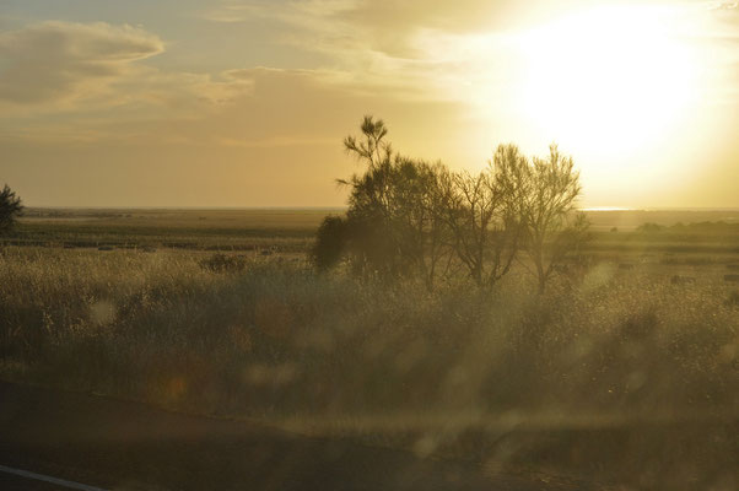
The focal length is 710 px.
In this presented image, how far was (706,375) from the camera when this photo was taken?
8.07 metres

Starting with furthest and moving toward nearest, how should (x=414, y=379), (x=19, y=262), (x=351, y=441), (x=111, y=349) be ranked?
(x=19, y=262)
(x=111, y=349)
(x=414, y=379)
(x=351, y=441)

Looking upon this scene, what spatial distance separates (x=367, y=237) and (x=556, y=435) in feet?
53.2

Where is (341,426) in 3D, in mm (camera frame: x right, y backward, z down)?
(-296, -7625, 1940)

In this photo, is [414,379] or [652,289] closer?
[414,379]

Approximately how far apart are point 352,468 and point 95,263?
15.7m

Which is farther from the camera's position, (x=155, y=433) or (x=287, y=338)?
(x=287, y=338)

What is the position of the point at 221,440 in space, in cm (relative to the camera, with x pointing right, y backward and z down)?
(-149, -717, 196)

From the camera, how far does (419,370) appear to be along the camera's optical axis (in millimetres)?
9102

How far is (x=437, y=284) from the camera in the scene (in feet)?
65.2

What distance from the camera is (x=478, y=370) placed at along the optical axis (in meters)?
8.87

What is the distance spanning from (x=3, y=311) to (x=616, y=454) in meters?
11.7

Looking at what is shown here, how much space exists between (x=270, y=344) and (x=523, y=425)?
4445mm

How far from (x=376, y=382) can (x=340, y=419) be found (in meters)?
1.11

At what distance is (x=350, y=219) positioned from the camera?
2427 cm

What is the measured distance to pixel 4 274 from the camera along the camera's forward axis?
16.6 meters

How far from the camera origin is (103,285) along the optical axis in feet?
51.4

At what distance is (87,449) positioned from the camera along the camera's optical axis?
6855 millimetres

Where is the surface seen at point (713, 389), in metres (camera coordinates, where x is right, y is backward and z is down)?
(3.81, -7.87, 1.59)

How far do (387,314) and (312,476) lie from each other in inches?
193

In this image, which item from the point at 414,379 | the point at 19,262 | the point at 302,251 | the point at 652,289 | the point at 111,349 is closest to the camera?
the point at 414,379

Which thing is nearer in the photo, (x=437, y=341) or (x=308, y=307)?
(x=437, y=341)

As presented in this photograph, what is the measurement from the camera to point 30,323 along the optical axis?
42.9 feet
